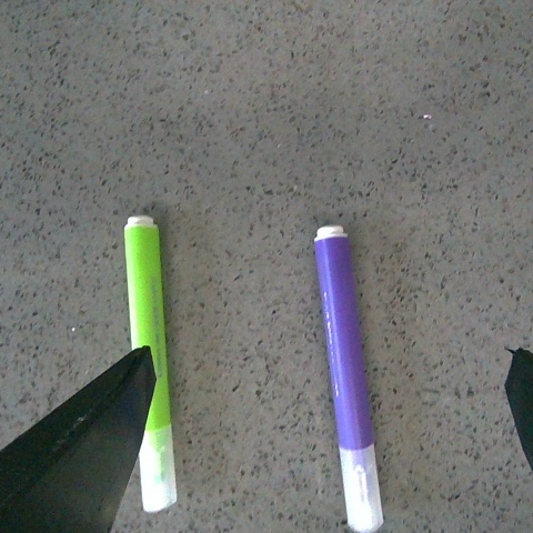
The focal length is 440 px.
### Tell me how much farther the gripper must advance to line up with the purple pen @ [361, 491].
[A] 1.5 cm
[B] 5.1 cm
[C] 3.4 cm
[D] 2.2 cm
C

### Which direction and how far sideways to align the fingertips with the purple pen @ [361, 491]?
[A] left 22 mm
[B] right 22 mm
B

